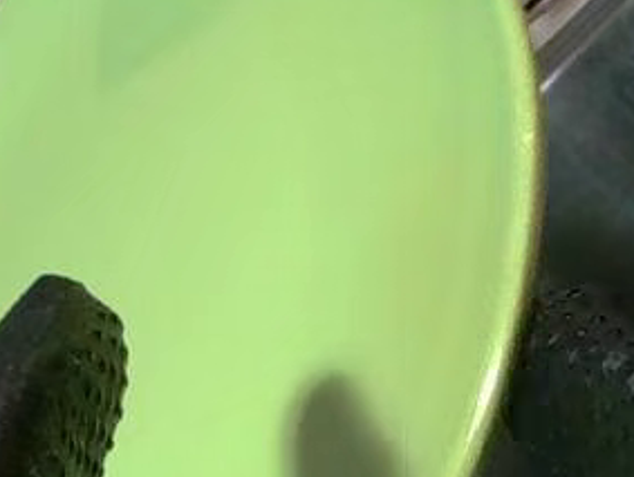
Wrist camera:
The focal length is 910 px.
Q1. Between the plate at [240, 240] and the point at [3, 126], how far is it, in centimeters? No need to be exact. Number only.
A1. 12

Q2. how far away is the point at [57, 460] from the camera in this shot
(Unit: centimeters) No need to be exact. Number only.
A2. 8

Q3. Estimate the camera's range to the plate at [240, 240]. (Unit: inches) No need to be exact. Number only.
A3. 7

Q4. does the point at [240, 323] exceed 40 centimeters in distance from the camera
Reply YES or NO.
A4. NO

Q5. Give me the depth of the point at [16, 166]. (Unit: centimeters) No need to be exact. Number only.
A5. 25

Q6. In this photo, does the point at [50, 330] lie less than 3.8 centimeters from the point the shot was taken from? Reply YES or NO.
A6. NO

